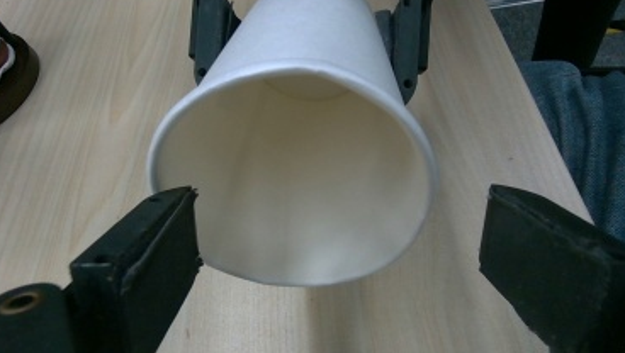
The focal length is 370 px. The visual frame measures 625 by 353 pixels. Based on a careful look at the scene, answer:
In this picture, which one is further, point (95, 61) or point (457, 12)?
point (95, 61)

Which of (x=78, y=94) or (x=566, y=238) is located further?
(x=78, y=94)

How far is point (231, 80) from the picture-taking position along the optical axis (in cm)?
6.8

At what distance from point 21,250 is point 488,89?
27.6 cm

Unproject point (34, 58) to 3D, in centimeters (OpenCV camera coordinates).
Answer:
(-20.7, -8.8, 27.0)

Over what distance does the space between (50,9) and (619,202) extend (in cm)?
44.5

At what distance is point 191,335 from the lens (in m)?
0.16

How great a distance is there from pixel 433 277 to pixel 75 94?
259mm

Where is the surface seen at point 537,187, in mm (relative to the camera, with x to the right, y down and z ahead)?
(109, 5, 178)

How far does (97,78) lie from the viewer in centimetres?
26.0

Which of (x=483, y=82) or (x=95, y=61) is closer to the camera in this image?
(x=483, y=82)

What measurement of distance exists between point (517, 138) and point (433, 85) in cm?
5.5

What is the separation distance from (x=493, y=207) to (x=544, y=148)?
13.4 centimetres

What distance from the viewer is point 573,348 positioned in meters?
0.06

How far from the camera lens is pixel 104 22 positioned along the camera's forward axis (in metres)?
0.29

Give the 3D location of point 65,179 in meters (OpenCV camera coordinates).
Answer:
(-0.148, 0.002, 0.218)

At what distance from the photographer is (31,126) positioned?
244mm

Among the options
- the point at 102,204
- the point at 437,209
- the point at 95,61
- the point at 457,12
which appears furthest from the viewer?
the point at 95,61

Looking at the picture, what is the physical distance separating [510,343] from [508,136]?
0.10 m

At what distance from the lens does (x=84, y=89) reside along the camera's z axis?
10.08 inches

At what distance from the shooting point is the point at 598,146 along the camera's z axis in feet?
0.79

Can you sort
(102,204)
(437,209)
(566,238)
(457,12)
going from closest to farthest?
(566,238), (437,209), (102,204), (457,12)

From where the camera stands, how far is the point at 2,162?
231 mm
